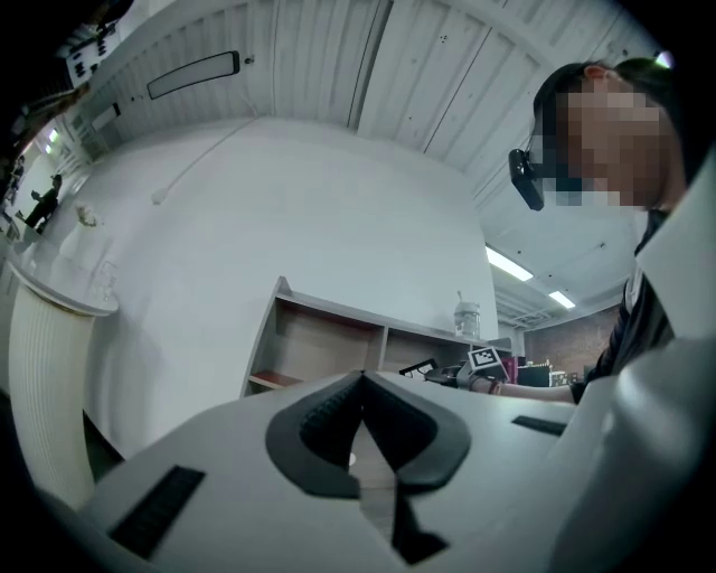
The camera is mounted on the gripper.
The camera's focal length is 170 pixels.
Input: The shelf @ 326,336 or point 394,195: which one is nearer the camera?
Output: the shelf @ 326,336
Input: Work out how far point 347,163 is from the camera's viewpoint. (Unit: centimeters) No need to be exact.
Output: 90cm
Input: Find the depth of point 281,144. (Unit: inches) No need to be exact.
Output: 34in
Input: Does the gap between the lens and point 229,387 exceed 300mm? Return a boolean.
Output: true
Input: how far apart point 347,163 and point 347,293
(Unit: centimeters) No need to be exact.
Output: 84cm
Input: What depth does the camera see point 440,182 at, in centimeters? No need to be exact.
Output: 107cm
